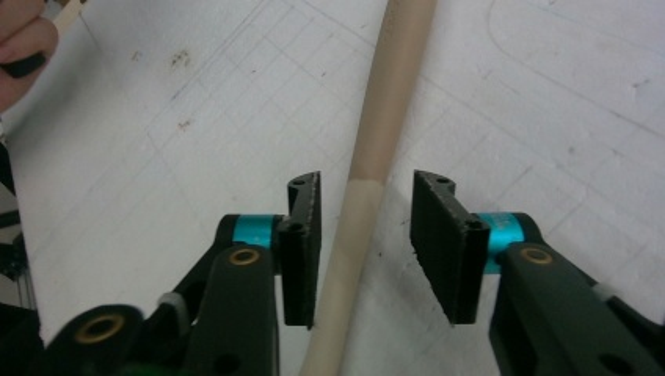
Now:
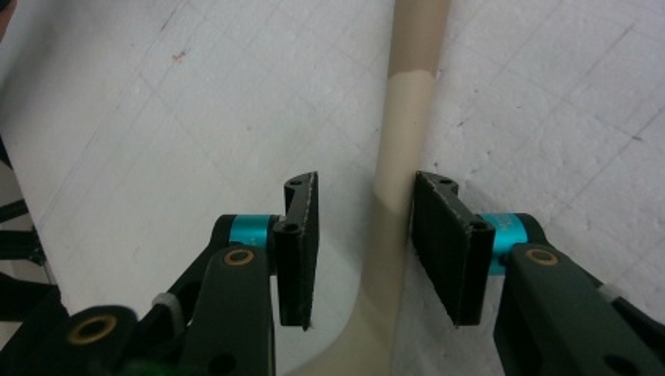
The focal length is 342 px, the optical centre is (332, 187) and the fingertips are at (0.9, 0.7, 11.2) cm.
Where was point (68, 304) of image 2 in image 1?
[46, 337]
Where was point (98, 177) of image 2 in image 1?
[95, 220]
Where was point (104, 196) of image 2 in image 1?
[98, 238]
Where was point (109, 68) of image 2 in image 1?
[121, 123]
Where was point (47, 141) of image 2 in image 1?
[53, 179]
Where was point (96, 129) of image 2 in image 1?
[101, 175]
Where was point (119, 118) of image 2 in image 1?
[124, 169]
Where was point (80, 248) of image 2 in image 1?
[68, 284]
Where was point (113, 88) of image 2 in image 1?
[122, 142]
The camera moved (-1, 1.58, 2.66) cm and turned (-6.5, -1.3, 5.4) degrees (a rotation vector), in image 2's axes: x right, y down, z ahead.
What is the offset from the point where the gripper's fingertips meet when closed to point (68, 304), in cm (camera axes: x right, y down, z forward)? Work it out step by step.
Same point in image 1: (46, 337)
Lens distortion: small
Without the rotation = (46, 337) rotated by (6.5, 1.3, -5.4) degrees = (84, 314)
Disparity in x = 84 - 68 = 16 px
Pixels from centre = 84 - 332 = -248 px
Depth = (focal length · move right - pixels from centre · move ahead) / disparity = (342 · (-1) - (-248) · 2.66) / 16 = (-342 - (-659.68)) / 16 = 317.68 / 16 = 19.9 cm
Right of the camera ≈ -15.6 cm
Down from the camera ≈ 6.9 cm
From the fingertips = (right, down, depth) - fingertips = (-15.6, 6.9, 19.9) - (0.9, 0.7, 11.2) = (-16.5, 6.2, 8.7) cm
Between the fingers? no
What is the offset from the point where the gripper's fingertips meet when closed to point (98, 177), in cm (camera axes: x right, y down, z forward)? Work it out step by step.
Same point in image 1: (95, 220)
Lens distortion: small
Without the rotation = (95, 220) rotated by (6.5, 1.3, -5.4) degrees = (110, 202)
Disparity in y = 202 - 177 = 25 px
Pixels from centre = 202 - 187 = 15 px
Depth = (focal length · move down - pixels from centre · move ahead) / disparity = (342 · 1.58 - 15 · 2.66) / 25 = (540.36 - 39.9) / 25 = 500.46 / 25 = 20.0 cm
Right of the camera ≈ -13.9 cm
Down from the camera ≈ -0.5 cm
From the fingertips = (right, down, depth) - fingertips = (-13.9, -0.5, 20.0) - (0.9, 0.7, 11.2) = (-14.8, -1.2, 8.8) cm
Between the fingers? no
